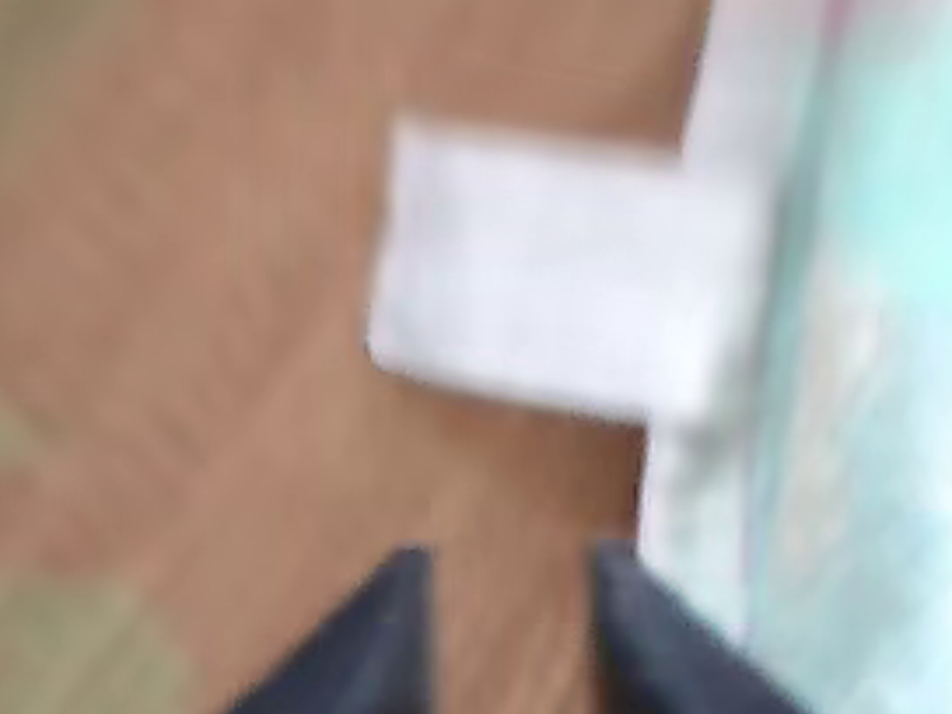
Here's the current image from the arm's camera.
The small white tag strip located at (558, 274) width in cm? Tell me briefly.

The small white tag strip located at (558, 274) measures 3.3cm across.

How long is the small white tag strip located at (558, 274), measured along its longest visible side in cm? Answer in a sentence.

From one end to the other, the small white tag strip located at (558, 274) is roughly 4.8cm.

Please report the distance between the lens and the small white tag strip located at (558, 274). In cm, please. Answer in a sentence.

The small white tag strip located at (558, 274) is at a depth of 19.3cm.

